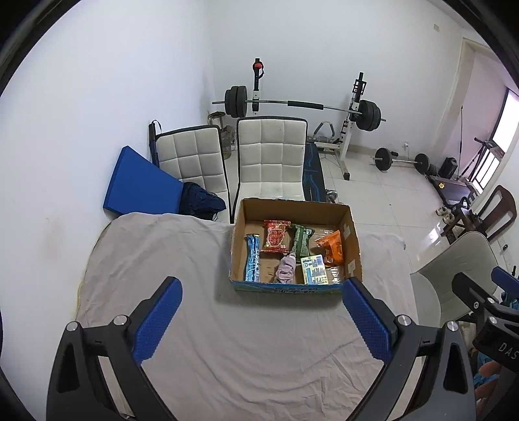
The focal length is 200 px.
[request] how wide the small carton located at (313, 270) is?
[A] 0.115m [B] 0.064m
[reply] B
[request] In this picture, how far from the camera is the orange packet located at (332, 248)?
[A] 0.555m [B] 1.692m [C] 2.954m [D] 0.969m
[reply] A
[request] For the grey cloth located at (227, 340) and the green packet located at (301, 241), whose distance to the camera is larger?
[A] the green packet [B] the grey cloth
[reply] A
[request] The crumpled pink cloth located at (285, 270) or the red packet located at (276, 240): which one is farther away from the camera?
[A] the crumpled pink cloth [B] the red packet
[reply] B
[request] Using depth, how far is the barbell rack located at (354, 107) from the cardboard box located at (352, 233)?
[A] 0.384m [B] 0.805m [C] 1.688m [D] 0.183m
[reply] C
